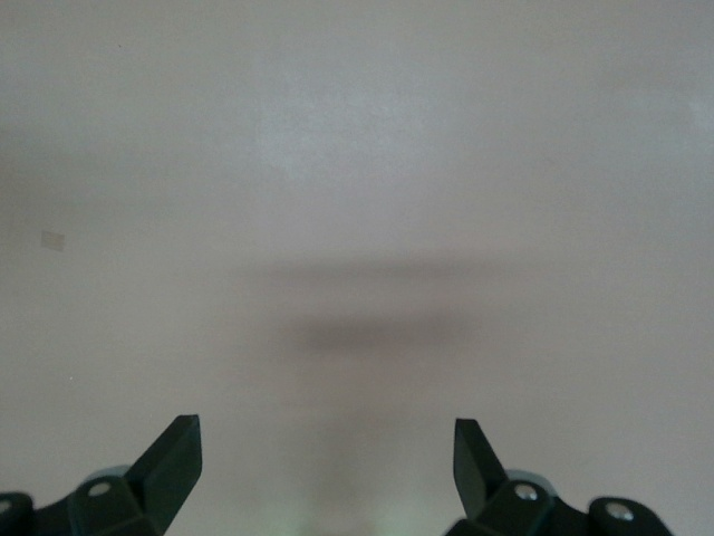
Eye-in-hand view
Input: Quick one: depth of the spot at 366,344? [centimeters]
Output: 59.8 cm
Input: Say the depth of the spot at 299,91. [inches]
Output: 21.0 in
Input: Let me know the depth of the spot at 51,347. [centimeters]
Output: 59.4 cm
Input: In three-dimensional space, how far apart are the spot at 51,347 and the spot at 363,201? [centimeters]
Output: 47.6 cm
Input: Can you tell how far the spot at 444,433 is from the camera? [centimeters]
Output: 62.5 cm
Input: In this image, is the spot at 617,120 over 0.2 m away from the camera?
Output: yes
